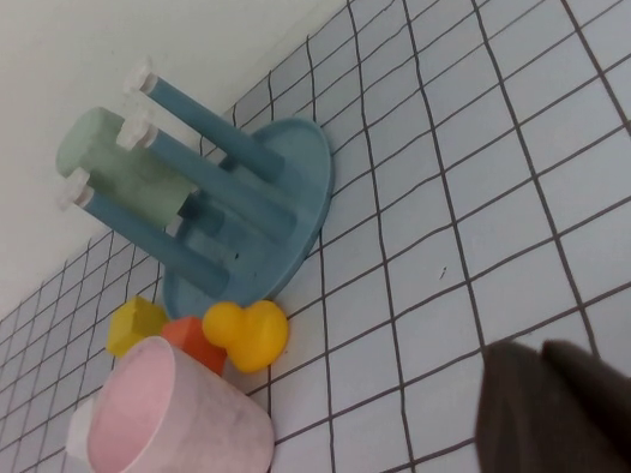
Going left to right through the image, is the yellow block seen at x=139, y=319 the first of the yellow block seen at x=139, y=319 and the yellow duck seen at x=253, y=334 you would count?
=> Yes
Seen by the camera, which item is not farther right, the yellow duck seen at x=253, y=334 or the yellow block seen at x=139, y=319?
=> The yellow block
